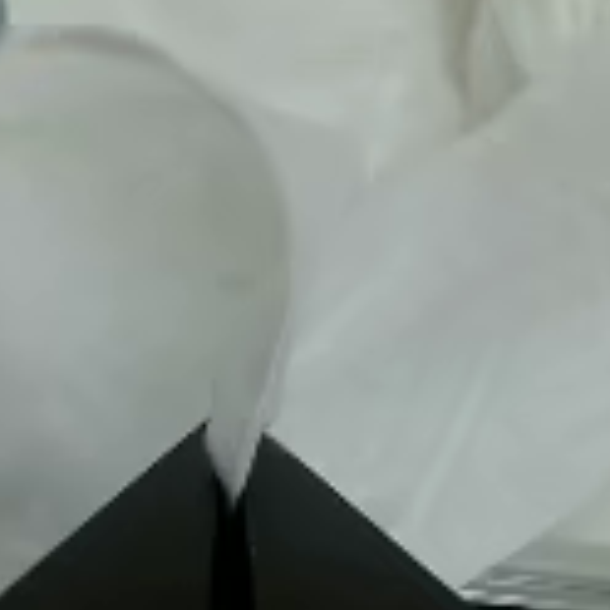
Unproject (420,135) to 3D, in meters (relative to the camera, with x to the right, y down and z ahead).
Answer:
(0.035, -0.052, 0.351)

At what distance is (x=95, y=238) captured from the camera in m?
0.336

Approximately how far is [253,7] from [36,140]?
0.246 feet

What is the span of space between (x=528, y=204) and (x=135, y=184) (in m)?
0.120

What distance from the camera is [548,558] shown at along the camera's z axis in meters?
0.430

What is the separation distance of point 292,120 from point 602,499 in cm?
19.1

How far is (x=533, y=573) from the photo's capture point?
0.430m

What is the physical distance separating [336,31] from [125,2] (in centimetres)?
6.3

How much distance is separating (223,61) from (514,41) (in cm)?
8.7

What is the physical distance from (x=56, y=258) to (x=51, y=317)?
0.060 ft

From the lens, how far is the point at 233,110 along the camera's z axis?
0.339m

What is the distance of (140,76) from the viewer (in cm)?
33.3

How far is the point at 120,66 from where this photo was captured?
33.1cm

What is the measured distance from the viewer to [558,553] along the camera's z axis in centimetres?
43.0

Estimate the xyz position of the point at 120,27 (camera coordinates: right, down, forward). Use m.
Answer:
(-0.054, -0.082, 0.329)

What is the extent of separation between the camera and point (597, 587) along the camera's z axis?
43.2 centimetres

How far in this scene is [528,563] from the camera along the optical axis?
16.91 inches

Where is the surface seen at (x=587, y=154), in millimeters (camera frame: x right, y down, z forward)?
(86, -46, 352)
